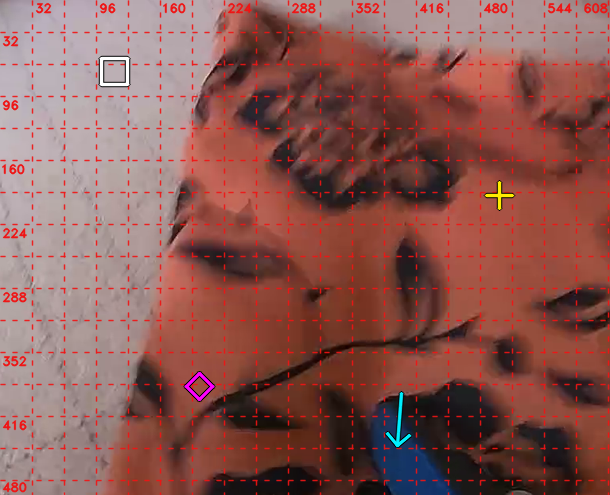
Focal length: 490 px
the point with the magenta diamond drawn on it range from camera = 0.102 meters.
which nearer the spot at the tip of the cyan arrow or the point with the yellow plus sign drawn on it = The spot at the tip of the cyan arrow.
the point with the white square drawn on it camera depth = 0.248 meters.
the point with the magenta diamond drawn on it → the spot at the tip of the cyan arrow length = 0.046 meters.
